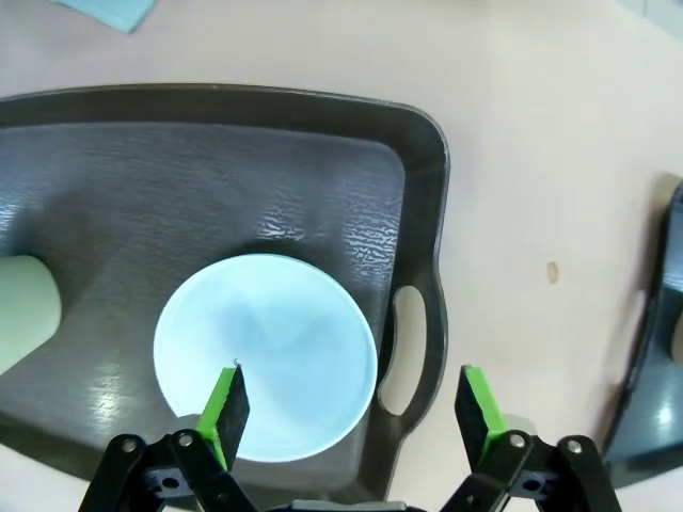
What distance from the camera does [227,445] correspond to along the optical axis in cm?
10.9

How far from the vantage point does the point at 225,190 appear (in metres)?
0.22

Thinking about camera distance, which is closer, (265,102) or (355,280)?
(265,102)

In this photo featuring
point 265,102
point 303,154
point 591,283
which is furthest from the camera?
point 591,283

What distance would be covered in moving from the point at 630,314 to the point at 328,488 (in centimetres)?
28.0

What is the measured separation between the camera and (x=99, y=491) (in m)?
0.07

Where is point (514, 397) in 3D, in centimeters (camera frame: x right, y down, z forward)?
(12.7, 10.0, 26.2)

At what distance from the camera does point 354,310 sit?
0.18 m

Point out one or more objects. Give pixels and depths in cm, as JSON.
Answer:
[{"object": "bowl", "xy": [268, 352], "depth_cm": 19.6}]

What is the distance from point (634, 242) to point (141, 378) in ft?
1.26

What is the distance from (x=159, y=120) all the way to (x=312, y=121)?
0.10 metres

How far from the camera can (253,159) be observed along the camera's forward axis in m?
0.22

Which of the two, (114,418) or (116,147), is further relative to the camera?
(114,418)

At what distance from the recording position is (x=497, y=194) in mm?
236

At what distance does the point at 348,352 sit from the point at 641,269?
252 mm

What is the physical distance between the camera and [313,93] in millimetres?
194

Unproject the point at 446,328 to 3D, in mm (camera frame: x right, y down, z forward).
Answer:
(56, 35, 209)

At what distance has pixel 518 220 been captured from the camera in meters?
0.24
